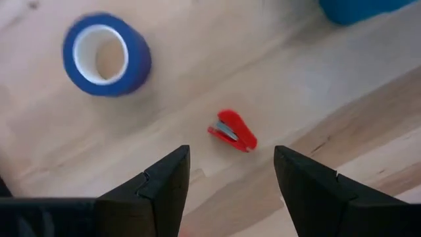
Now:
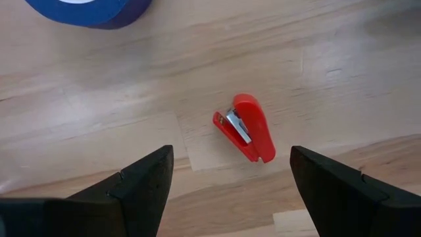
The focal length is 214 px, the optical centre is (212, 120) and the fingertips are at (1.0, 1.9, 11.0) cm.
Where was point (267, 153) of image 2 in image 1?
[251, 142]
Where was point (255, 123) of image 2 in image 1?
[236, 123]
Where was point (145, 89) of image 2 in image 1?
[158, 125]
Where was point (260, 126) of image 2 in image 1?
[239, 124]
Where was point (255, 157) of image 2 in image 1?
[244, 148]
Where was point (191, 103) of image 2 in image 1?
[190, 125]
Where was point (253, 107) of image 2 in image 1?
[231, 113]
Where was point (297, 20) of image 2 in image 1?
[242, 53]
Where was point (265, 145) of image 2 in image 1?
[248, 137]
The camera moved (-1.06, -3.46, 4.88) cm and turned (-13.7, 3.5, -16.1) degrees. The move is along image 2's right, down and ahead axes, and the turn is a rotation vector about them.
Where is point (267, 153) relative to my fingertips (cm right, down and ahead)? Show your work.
Same point in image 1: (251, 142)
Lens distortion: small
Corrected for the turn = (251, 142) rotated by (13.7, -3.5, 16.1) degrees = (237, 99)
Parallax in y = 99 - 153 = -54 px
Pixels from centre = 99 - 120 = -21 px
Depth = (focal length * move down - pixels from centre * move ahead) / parallax = (214 * (-3.46) - (-21) * 4.88) / (-54) = (-740.44 - (-102.48)) / (-54) = -637.96 / (-54) = 11.8 cm
Right of the camera = (x - centre x) * depth / focal length = (267 - 212) * 11.8 / 214 = 3.0 cm
Down from the camera = (y - centre y) * depth / focal length = (153 - 120) * 11.8 / 214 = 1.8 cm
From the fingertips = (right, down, depth) - fingertips = (3.0, 1.8, 11.8) - (1.0, 1.9, 11.0) = (2.0, -0.1, 0.8) cm
Would the fingertips close on that exact spot? maybe
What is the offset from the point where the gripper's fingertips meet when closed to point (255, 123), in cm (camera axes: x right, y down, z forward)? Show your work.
Same point in image 1: (236, 123)
Lens distortion: small
Corrected for the turn = (236, 123) rotated by (13.7, -3.5, 16.1) degrees = (229, 77)
Parallax in y = 77 - 123 = -46 px
Pixels from centre = 77 - 120 = -43 px
Depth = (focal length * move down - pixels from centre * move ahead) / parallax = (214 * (-3.46) - (-43) * 4.88) / (-46) = (-740.44 - (-209.84)) / (-46) = -530.6 / (-46) = 11.5 cm
Right of the camera = (x - centre x) * depth / focal length = (255 - 212) * 11.5 / 214 = 2.3 cm
Down from the camera = (y - centre y) * depth / focal length = (123 - 120) * 11.5 / 214 = 0.2 cm
From the fingertips = (right, down, depth) - fingertips = (2.3, 0.2, 11.5) - (1.0, 1.9, 11.0) = (1.3, -1.7, 0.5) cm
Would the fingertips close on that exact spot? maybe
